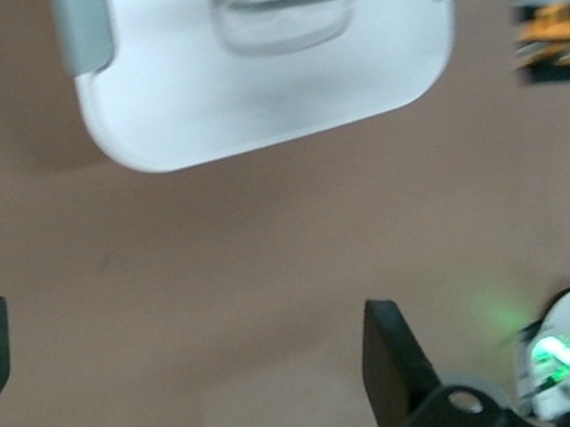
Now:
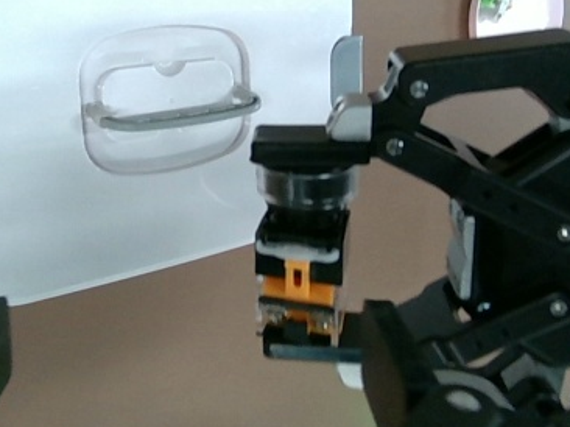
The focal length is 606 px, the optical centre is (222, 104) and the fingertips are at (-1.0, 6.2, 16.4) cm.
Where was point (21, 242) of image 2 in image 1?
[175, 113]
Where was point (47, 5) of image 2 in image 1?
out of view
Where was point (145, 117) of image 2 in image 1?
[265, 4]
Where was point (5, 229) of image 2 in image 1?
[161, 102]
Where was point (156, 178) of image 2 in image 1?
[279, 59]
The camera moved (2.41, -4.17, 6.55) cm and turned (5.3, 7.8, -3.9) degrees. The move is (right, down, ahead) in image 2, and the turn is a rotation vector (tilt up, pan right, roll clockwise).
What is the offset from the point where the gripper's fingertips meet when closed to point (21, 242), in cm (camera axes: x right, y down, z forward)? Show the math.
Match in image 1: (175, 113)
Lens distortion: small
Without the rotation = (175, 113) rotated by (-5.3, -7.8, 3.9) degrees = (88, 164)
Parallax in y = 164 - 242 = -78 px
Pixels from centre = 164 - 104 = 60 px
Depth = (focal length * move down - pixels from centre * move ahead) / parallax = (606 * (-4.17) - 60 * 6.55) / (-78) = (-2527.02 - 393) / (-78) = -2920.02 / (-78) = 37.4 cm
Right of the camera = (x - centre x) * depth / focal length = (21 - 222) * 37.4 / 606 = -12.4 cm
Down from the camera = (y - centre y) * depth / focal length = (242 - 104) * 37.4 / 606 = 8.5 cm
Offset = (right, down, depth) - fingertips = (-12.4, 8.5, 37.4) - (-1.0, 6.2, 16.4) = (-11.4, 2.3, 21.0) cm
Between the fingers? no
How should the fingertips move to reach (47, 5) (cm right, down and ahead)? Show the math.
Match in image 1: out of view, so can't triangulate
Depth by eye: about 35.6 cm
Right of the camera = (x - centre x) * depth / focal length = (47 - 222) * 35.6 / 606 = -10.3 cm
Down from the camera = (y - centre y) * depth / focal length = (5 - 104) * 35.6 / 606 = -5.8 cm
Offset = (right, down, depth) - fingertips = (-10.3, -5.8, 35.6) - (-1.0, 6.2, 16.4) = (-9.3, -12.0, 19.2) cm
Between the fingers? no
